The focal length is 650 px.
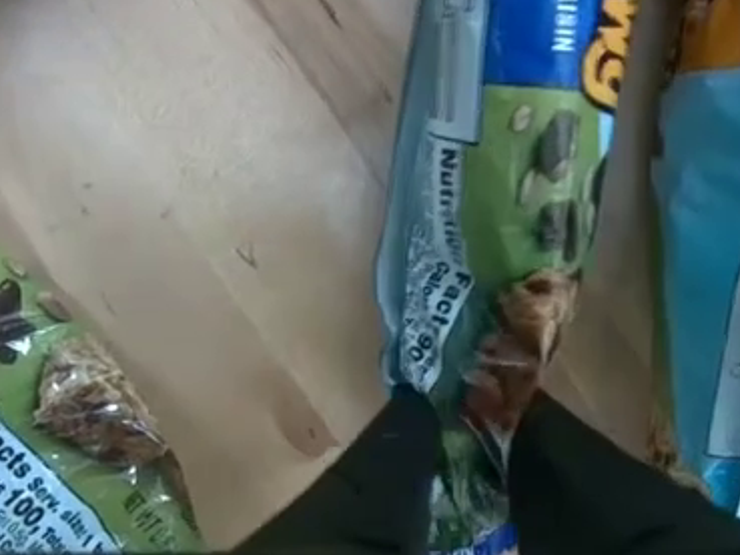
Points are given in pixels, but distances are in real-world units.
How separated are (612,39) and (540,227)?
2.6cm

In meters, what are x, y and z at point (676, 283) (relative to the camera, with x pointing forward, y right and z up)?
(0.091, 0.044, -0.001)

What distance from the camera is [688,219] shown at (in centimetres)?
8.9

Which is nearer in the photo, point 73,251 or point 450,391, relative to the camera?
point 450,391

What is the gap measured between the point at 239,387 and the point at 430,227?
55mm

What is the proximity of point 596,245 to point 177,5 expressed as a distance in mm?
81

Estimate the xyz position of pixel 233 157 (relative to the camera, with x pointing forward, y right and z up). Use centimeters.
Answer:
(11.7, -2.3, 2.1)

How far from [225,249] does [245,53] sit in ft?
0.112

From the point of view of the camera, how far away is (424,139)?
0.092 meters

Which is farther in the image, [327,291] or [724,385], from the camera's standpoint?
[327,291]

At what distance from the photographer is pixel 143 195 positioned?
12.1 cm

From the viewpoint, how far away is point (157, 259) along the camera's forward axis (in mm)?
123

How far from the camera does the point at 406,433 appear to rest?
8.3cm

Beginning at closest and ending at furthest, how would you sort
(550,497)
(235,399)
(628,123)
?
(550,497) → (628,123) → (235,399)

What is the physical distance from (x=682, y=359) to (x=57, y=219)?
0.361 ft

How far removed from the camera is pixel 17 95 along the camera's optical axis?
0.121m

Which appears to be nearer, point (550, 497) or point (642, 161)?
point (550, 497)

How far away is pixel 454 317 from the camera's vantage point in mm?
93

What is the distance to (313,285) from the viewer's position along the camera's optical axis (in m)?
0.120

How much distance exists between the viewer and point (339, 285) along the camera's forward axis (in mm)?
119

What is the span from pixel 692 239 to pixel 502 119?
0.105 feet

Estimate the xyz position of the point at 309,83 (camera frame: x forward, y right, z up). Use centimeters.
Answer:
(11.3, -1.0, 3.3)

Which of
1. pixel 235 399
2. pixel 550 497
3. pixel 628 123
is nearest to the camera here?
pixel 550 497
